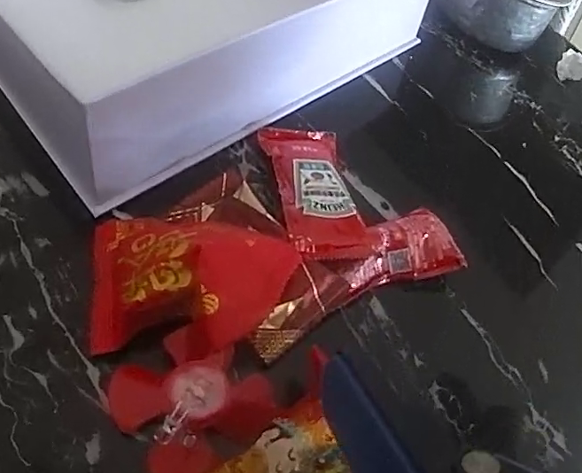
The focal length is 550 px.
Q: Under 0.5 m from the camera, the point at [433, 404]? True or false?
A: true
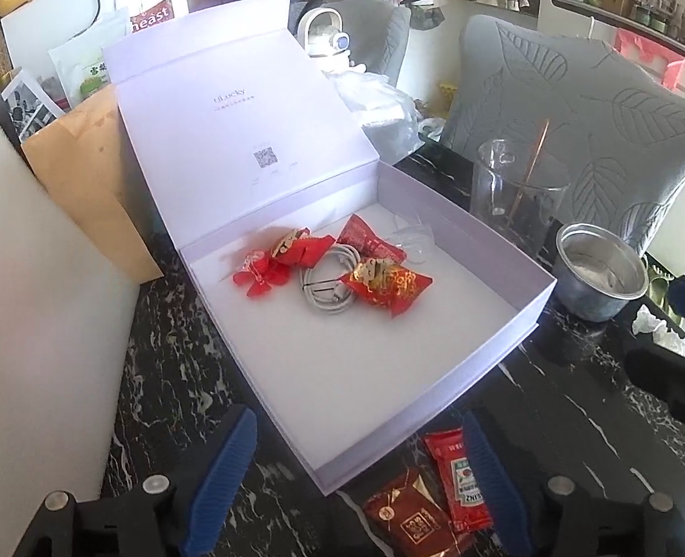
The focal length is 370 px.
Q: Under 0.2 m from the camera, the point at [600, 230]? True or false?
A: false
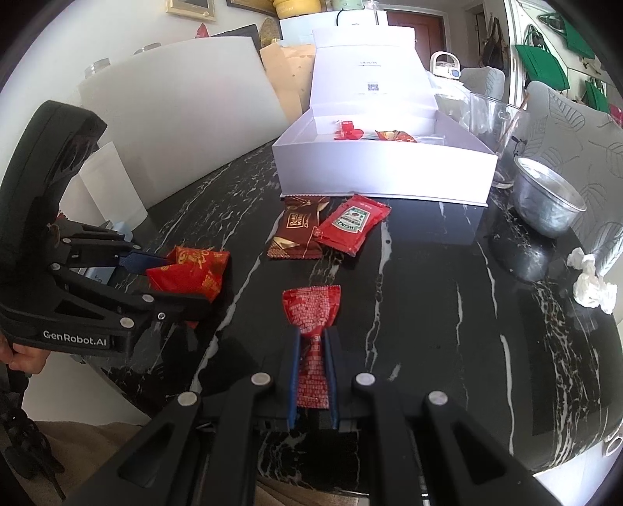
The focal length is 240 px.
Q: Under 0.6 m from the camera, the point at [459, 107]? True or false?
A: true
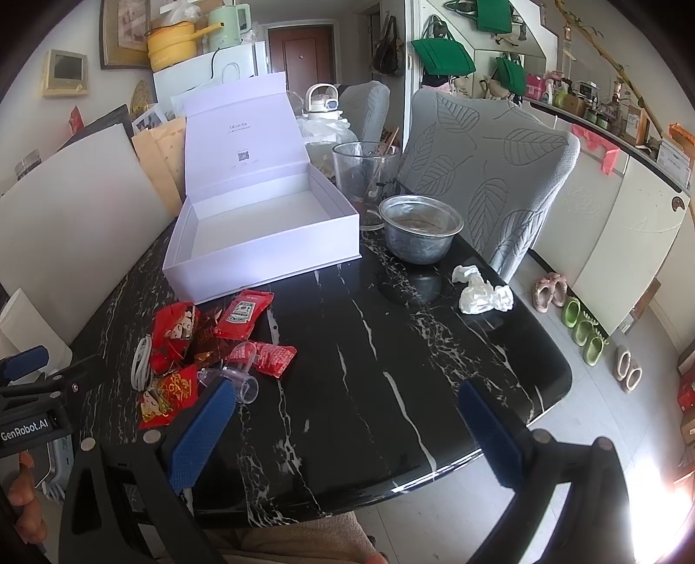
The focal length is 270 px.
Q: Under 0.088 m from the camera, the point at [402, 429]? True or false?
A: false
